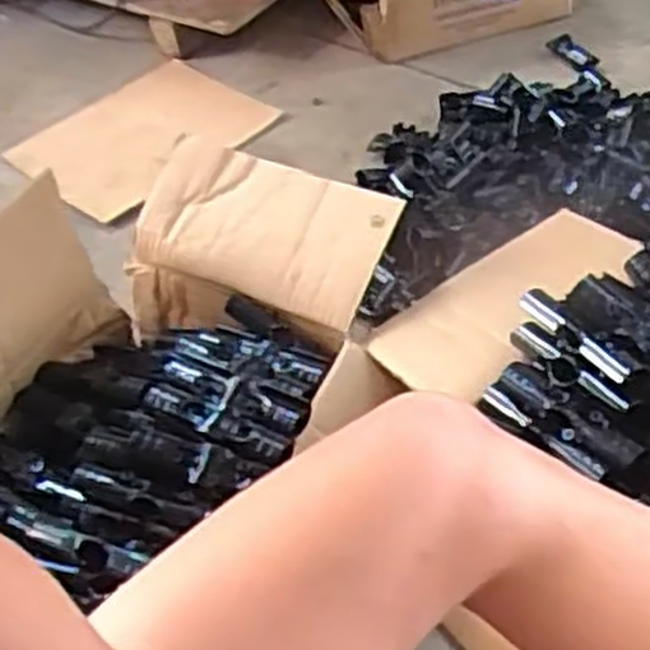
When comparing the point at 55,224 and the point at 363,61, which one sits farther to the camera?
the point at 363,61

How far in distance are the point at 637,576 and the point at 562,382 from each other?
0.224 meters

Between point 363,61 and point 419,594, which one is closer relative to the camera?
point 419,594

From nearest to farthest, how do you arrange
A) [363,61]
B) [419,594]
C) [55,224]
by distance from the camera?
[419,594], [55,224], [363,61]

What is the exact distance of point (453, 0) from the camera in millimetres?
1368

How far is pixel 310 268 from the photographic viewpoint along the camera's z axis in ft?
2.891

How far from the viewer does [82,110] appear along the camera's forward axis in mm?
1458

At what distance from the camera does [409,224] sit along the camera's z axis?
105.5 centimetres

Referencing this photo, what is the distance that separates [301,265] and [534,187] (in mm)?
284

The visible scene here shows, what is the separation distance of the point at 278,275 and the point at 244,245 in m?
0.054

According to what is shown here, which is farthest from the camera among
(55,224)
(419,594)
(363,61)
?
(363,61)

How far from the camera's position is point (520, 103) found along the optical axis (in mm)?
1129

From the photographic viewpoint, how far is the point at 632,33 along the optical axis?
1.386 meters

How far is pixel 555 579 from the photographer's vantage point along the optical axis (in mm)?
545

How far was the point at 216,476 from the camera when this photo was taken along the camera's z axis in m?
0.743

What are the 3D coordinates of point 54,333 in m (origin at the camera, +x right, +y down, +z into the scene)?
(-0.246, 0.006, 0.935)

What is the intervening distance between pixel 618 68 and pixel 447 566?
1.006 meters

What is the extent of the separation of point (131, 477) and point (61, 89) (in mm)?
970

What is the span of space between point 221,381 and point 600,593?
0.382 metres

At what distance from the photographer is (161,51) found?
1577 millimetres

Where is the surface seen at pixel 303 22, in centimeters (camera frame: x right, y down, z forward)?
(-3.1, -48.1, 152.1)

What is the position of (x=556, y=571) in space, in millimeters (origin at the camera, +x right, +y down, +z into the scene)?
(133, 141, 544)

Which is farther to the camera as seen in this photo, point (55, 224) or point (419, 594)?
point (55, 224)
